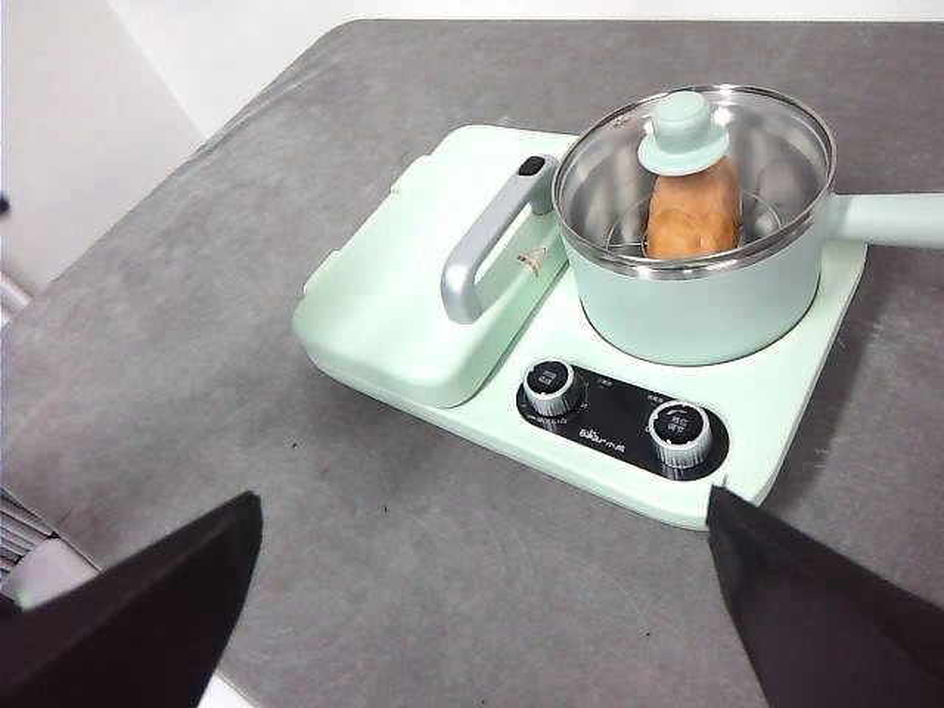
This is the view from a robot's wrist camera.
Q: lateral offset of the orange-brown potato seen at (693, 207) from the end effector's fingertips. Right 11.8 centimeters
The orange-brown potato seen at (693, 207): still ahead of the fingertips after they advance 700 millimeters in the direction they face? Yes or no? No
